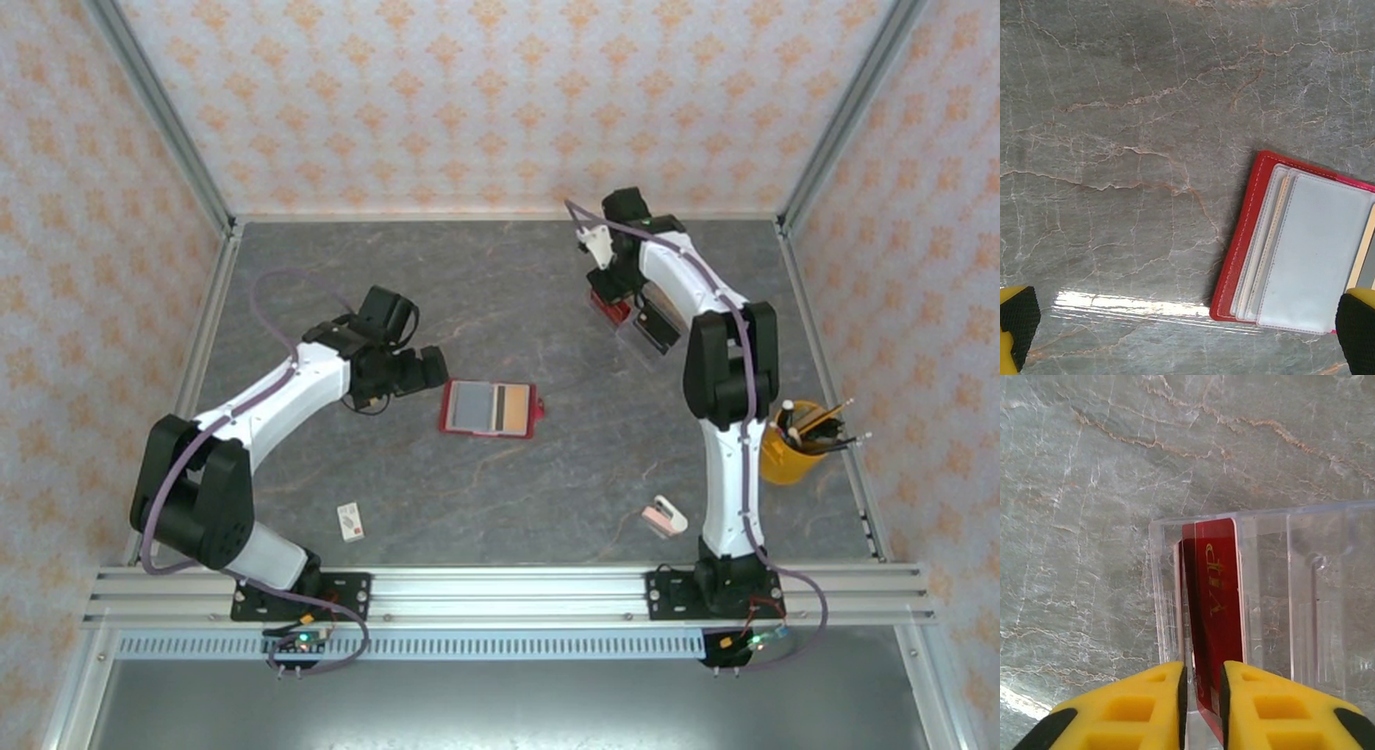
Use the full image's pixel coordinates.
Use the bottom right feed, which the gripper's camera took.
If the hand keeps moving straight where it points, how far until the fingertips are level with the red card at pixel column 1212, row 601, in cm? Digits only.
3.1
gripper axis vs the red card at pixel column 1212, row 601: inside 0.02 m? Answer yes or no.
Yes.
